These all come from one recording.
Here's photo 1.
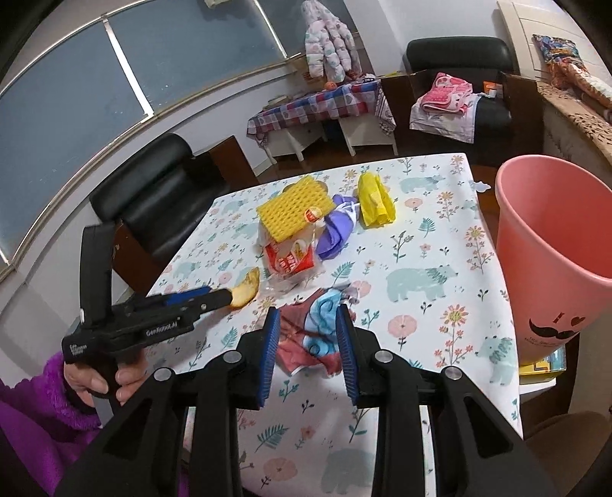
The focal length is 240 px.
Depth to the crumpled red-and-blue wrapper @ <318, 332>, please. 162 millimetres.
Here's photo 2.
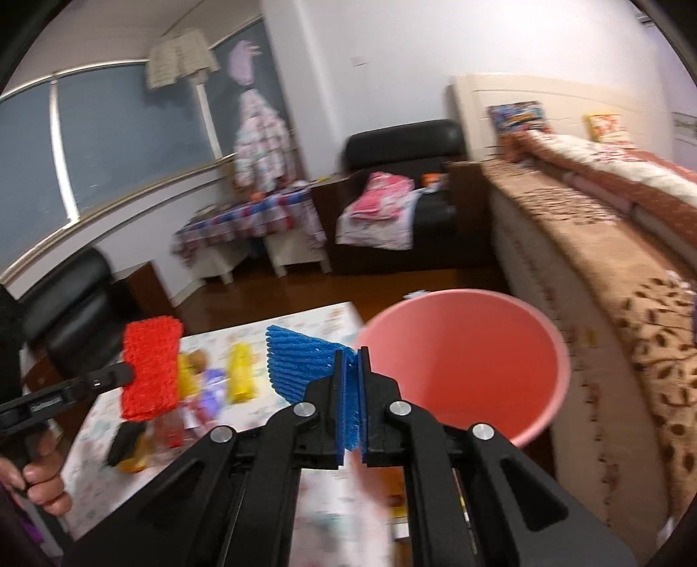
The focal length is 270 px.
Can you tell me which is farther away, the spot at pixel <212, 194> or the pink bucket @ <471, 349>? The spot at pixel <212, 194>.
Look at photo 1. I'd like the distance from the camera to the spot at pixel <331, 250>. 255 millimetres.
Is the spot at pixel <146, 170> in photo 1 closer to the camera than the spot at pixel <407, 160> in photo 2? Yes.
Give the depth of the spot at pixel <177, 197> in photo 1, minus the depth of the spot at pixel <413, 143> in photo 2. -202 millimetres.
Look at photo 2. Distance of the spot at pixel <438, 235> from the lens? 1244 millimetres.
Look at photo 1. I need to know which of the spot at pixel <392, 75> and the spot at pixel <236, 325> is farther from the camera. The spot at pixel <392, 75>.
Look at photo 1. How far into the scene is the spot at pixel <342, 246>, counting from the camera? 248 millimetres.
